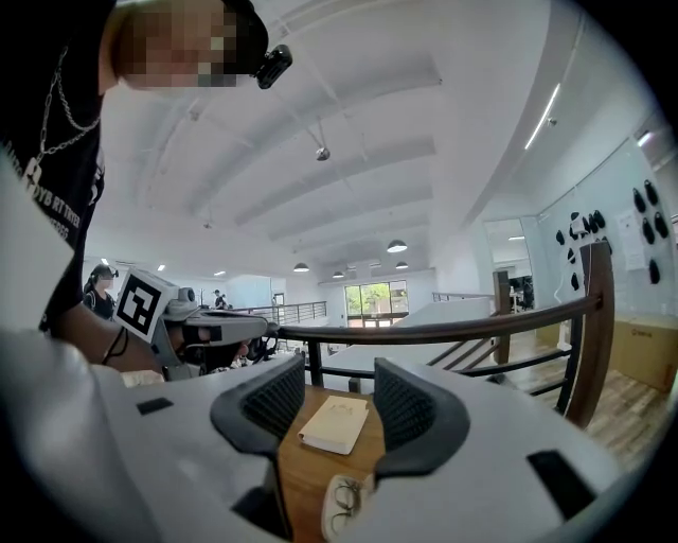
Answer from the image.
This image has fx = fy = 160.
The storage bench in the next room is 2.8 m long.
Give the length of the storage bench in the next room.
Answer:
2.8 m
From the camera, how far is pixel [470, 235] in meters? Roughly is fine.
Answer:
That's 2.4 meters.
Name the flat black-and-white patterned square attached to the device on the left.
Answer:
A fiducial marker
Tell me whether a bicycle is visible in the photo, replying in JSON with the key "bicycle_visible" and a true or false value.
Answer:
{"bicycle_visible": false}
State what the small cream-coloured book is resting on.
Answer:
The book is on a brown wooden surface.
